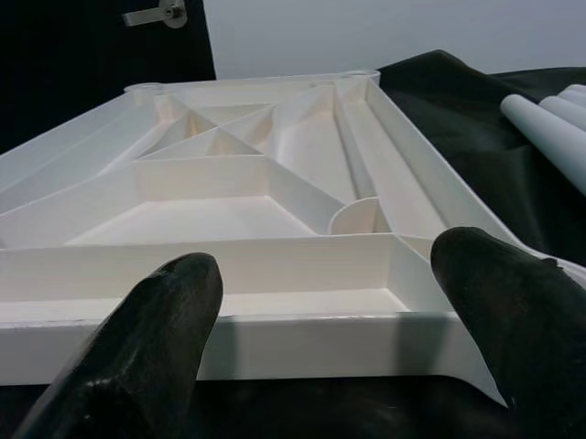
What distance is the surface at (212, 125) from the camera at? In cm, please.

Approximately 37.9 cm

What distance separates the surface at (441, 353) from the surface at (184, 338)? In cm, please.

Approximately 9.1 cm

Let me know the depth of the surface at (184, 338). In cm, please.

Approximately 7.7 cm

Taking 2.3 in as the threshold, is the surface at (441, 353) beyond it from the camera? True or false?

True

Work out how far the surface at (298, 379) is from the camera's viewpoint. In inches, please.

Approximately 5.2 in

